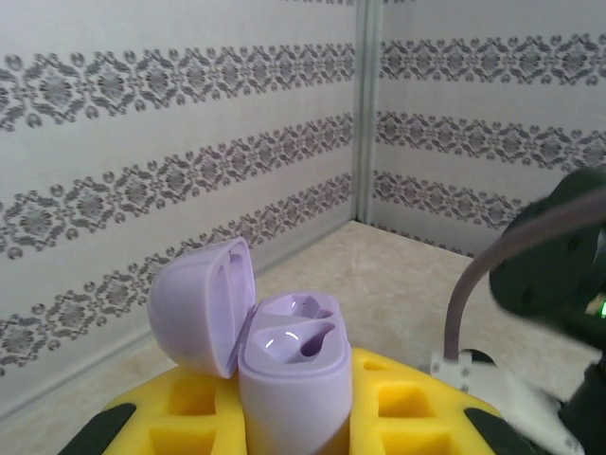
1. Looking at this photo, would you say the surface at <82, 250> is nearer to the camera than the surface at <311, 310>?
No.
2. Determine the additional camera distance of the surface at <418, 229> over the surface at <95, 331>.
Approx. 33.7 centimeters.
3. the surface at <414, 359> vs the surface at <557, 207>, which is further away
The surface at <414, 359>.
4. camera to the surface at <151, 187> distance pls
Approx. 51.2 centimeters.
5. how far the surface at <418, 229> from the surface at <82, 250>
Approx. 66.0 centimeters.
6. Report the point-to-point distance between the surface at <311, 310> and the surface at <95, 331>.
Approx. 51.0 centimeters.
